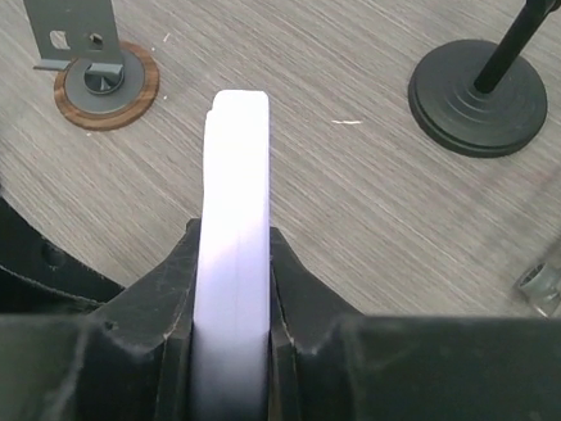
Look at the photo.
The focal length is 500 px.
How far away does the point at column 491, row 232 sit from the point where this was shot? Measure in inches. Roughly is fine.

approximately 15 inches

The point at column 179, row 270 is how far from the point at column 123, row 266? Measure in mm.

approximately 291 millimeters

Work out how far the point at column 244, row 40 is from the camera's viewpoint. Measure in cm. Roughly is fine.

approximately 45 centimeters

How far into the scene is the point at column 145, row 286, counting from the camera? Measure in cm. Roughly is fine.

approximately 9 centimeters

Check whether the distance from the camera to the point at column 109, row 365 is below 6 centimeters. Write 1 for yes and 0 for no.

1

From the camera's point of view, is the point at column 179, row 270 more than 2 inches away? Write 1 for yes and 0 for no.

1

